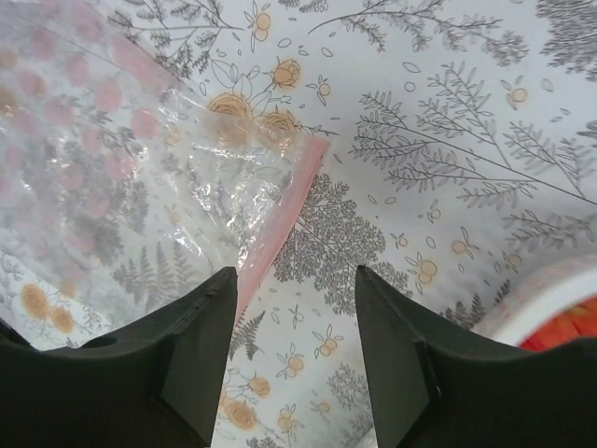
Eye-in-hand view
> Which has the larger distance to the camera, the spot at <222, 74> or the spot at <58, 173>?
the spot at <58, 173>
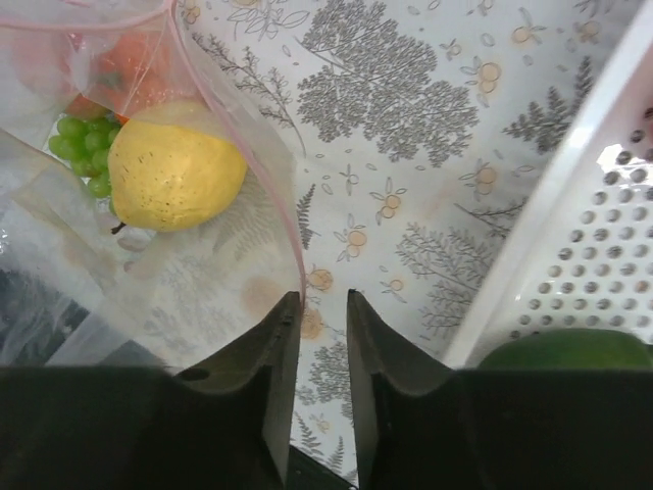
> Which has the larger distance to the camera, the spot at <4, 272> or the spot at <383, 325>?
the spot at <4, 272>
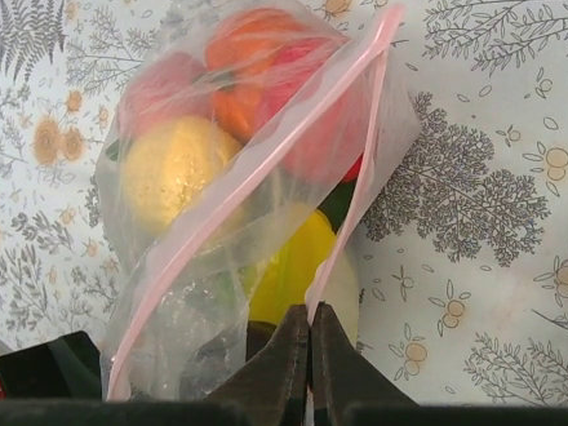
> Which has the larger distance to the camera, the spot at <60, 307> or the spot at <422, 81>?
the spot at <60, 307>
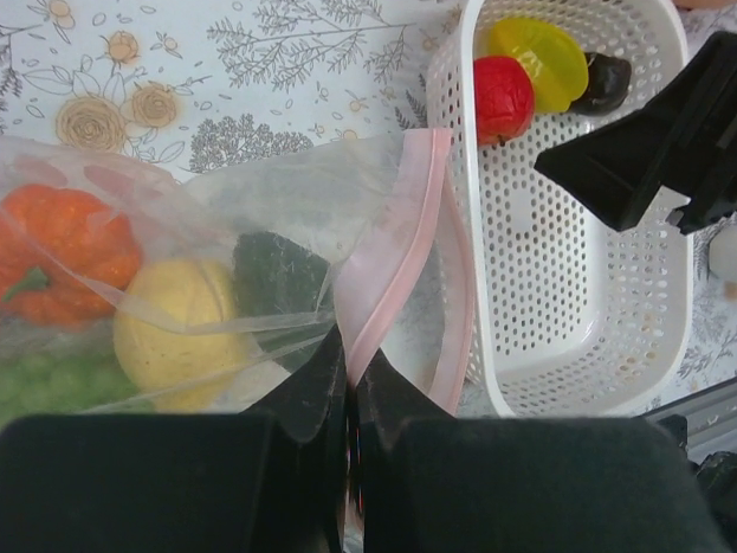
> Which has the larger distance to the camera, the spot at <476, 461> or the spot at <85, 166>?
the spot at <85, 166>
